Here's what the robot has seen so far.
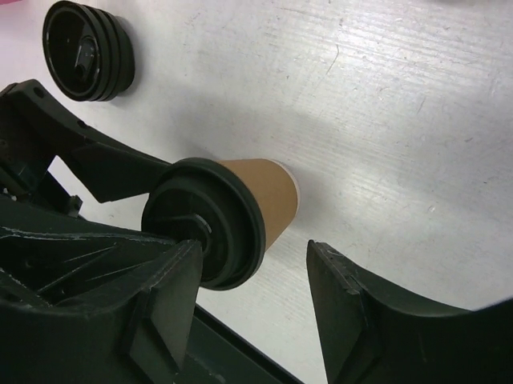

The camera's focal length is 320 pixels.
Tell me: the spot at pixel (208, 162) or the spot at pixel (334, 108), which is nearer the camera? The spot at pixel (208, 162).
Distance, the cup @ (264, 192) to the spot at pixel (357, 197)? Approximately 3.2 inches.
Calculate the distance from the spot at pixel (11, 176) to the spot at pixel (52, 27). Approximately 7.9 inches.
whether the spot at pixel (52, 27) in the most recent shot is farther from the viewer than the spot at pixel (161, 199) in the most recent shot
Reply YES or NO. YES.
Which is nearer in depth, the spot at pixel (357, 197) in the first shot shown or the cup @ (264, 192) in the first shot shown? The cup @ (264, 192) in the first shot shown.
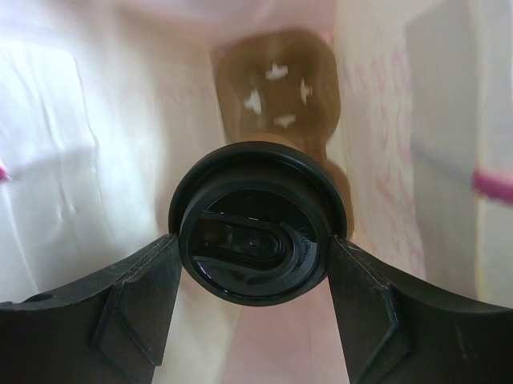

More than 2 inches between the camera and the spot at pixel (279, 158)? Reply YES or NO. YES.
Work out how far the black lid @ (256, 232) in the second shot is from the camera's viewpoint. Approximately 5.4 inches.
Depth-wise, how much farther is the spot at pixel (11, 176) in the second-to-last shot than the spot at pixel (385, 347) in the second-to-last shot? Approximately 4.9 inches.
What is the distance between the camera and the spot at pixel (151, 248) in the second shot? Approximately 4.7 inches.
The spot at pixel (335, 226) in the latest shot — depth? Approximately 5.5 inches.
